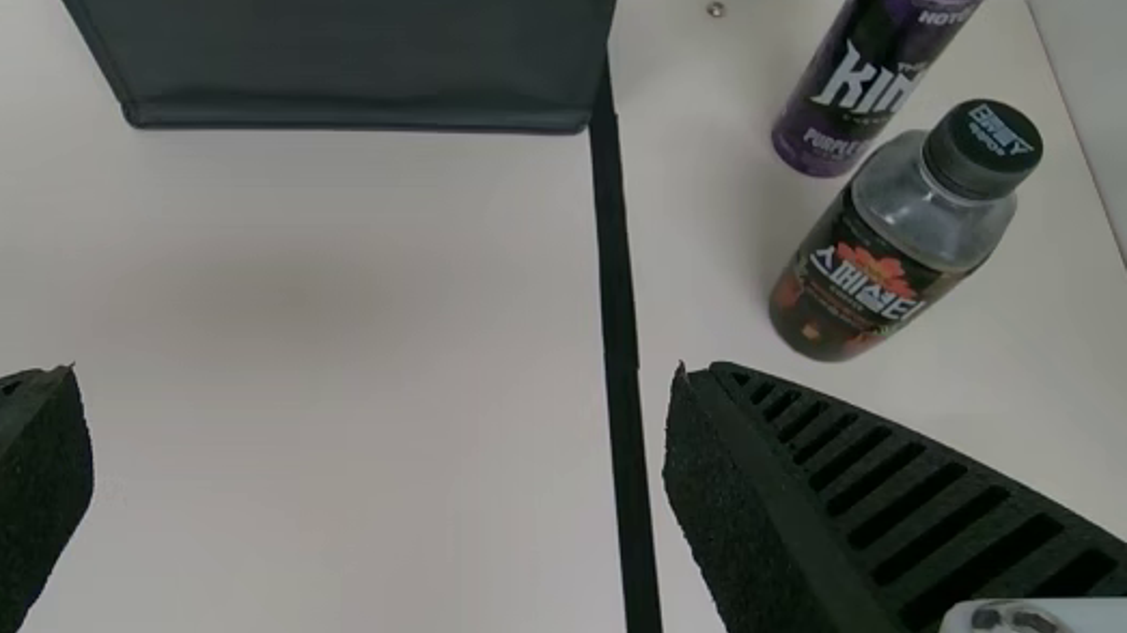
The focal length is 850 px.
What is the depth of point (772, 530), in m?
0.082
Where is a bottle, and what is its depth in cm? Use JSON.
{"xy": [927, 205], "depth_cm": 35.6}
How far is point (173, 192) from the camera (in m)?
0.512
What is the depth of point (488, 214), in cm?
51.0
